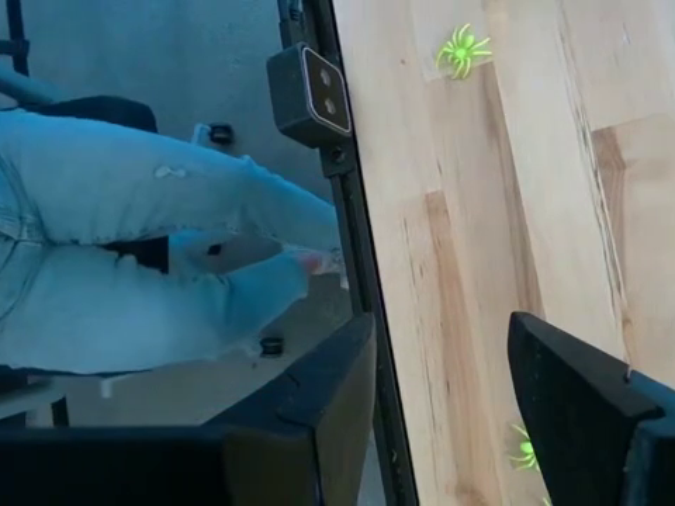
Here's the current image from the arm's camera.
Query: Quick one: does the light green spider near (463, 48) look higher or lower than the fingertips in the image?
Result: In the image, the light green spider near (463, 48) appears higher than the fingertips.
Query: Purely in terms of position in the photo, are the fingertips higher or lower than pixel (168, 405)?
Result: In the photo, the fingertips appear higher than pixel (168, 405).
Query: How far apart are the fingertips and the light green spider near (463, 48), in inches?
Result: The fingertips are 8.8in from the light green spider near (463, 48).
